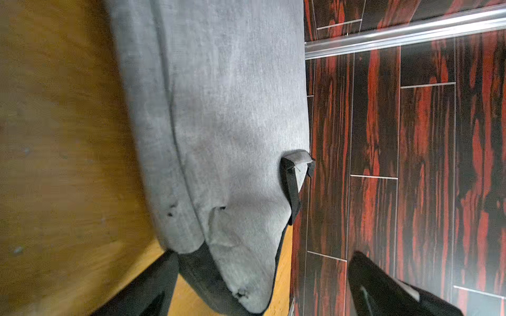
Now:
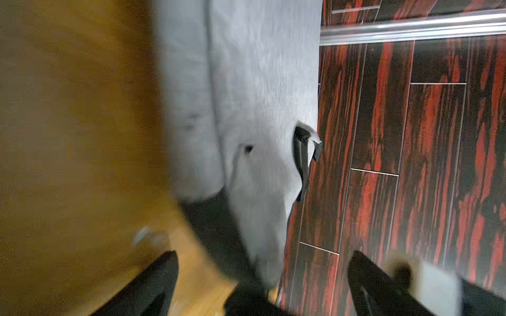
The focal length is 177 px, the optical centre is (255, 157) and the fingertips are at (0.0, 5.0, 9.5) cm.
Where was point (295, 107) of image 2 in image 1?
[277, 143]
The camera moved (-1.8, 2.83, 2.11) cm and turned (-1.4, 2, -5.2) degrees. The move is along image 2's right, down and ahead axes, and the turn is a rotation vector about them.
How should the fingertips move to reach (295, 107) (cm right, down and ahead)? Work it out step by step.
Same point in image 1: (277, 143)
Lens distortion: small
With the camera's turn undone = (277, 143) rotated by (1.4, -2, 5.2) degrees = (272, 140)
Shift in y = 140 − 107 = 33 px
Pixels from centre = 140 − 157 = -17 px
Depth = (focal length × move down − pixels from centre × move ahead) / shift = (177 × 2.83 − (-17) × 2.11) / 33 = (500.91 − (-35.87)) / 33 = 536.78 / 33 = 16.3 cm
Right of the camera ≈ 3.7 cm
Down from the camera ≈ -4.4 cm
Offset = (right, down, depth) − fingertips = (3.7, -4.4, 16.3) − (0.0, 5.0, 9.5) = (3.7, -9.4, 6.8) cm
Is that point where the fingertips would close? no
